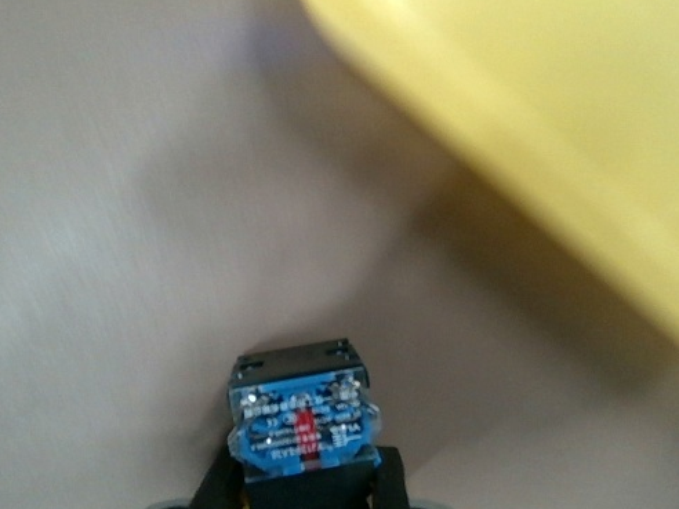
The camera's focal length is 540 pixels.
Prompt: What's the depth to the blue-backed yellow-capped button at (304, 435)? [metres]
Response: 0.130 m

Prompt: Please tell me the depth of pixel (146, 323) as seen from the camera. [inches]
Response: 6.0 in

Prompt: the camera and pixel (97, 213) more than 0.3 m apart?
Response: No

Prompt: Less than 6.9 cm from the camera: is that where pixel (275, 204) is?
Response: No

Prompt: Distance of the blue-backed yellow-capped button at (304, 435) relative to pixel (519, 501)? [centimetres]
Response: 8.8 cm

